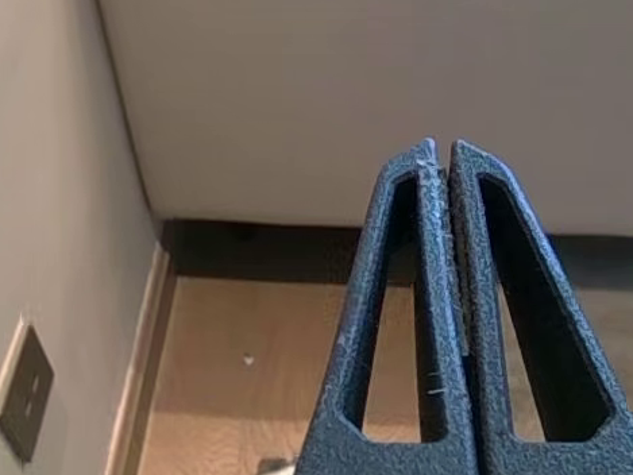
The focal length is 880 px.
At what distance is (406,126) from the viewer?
3.119 feet

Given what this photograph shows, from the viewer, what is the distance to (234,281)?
1.22 meters

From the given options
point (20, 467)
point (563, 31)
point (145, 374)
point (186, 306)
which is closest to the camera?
point (20, 467)

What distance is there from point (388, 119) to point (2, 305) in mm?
453

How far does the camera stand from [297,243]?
4.148 feet

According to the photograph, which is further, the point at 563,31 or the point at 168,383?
the point at 168,383

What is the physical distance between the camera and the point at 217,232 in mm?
1281

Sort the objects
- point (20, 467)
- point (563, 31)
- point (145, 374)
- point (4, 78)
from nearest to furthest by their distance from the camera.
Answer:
point (4, 78), point (20, 467), point (563, 31), point (145, 374)

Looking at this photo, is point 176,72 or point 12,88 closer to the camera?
point 12,88

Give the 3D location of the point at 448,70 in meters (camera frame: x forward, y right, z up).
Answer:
(0.889, 0.134, 0.169)

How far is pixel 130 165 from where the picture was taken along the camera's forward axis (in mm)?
1014

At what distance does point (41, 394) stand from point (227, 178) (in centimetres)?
37.4

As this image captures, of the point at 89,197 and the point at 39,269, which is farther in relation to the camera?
the point at 89,197

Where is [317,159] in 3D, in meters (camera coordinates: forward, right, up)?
(1.000, 0.002, 0.087)

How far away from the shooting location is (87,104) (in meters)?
0.84

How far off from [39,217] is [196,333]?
1.537 feet

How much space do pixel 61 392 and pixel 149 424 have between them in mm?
299

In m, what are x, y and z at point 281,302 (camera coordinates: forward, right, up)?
(1.203, -0.047, -0.089)

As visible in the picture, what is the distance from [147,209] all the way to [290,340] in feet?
0.82

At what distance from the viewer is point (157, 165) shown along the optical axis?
1.02 m

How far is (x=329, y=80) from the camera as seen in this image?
909mm

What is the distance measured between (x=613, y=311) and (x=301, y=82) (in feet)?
1.82

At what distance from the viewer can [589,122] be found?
0.93 meters
